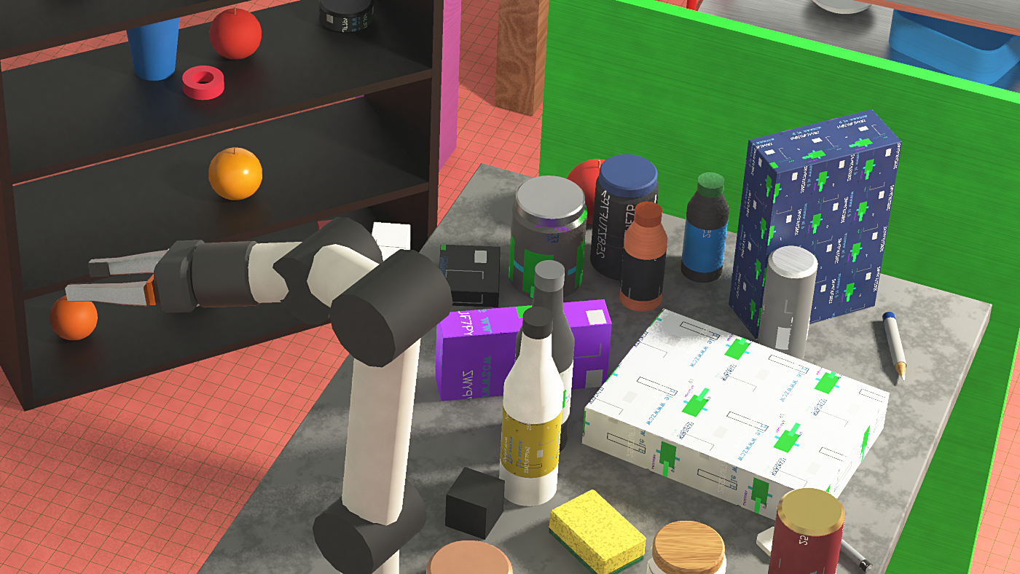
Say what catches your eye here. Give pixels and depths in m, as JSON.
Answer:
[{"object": "marker", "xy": [895, 343], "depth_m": 2.979}, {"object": "box", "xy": [493, 348], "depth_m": 2.861}]

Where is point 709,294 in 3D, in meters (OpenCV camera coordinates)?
(0.226, 0.009, 3.052)

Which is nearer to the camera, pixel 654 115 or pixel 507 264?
pixel 507 264

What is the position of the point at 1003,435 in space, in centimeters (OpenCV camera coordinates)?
(76.1, 22.8, 416.8)

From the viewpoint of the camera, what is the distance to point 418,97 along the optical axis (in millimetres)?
4165

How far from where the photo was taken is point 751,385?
2.857 meters

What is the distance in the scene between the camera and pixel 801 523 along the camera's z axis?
8.539 ft

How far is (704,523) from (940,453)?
852 millimetres

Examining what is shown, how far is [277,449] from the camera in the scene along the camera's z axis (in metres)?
4.080

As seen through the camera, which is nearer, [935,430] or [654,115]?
[935,430]

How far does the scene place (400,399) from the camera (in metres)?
2.398

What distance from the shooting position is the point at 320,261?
2511mm

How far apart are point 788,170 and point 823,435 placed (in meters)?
0.282

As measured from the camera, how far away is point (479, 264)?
304.0 cm

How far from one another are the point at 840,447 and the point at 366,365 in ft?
2.077

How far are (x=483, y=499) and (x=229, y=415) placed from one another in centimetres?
146.8

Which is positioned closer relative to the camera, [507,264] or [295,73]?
[507,264]

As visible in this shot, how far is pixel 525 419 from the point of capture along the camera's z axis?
2703 millimetres
